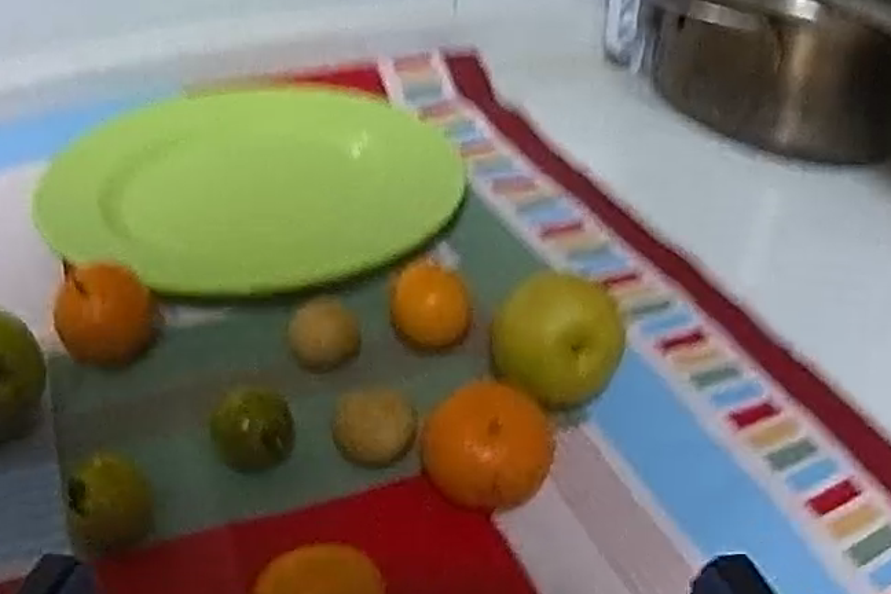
[request] If you wanted to hide one of these under the other, which would go on top, the large orange at (486, 442) or the steel pot at (744, 57)?
[reply] the steel pot
[request] Which of the large orange at (486, 442) or the steel pot at (744, 57) would a compact lightbox less easily hold for photographing?
[reply] the steel pot
[request] Tapping the steel pot at (744, 57) on its right edge sends it which way, away from the centre or toward the centre of the image?
[reply] toward the centre
[request] If you guide a person facing the camera toward the steel pot at (744, 57) by clock directions, with 12 straight ahead, is it closer to 3 o'clock or 9 o'clock?
[reply] 9 o'clock
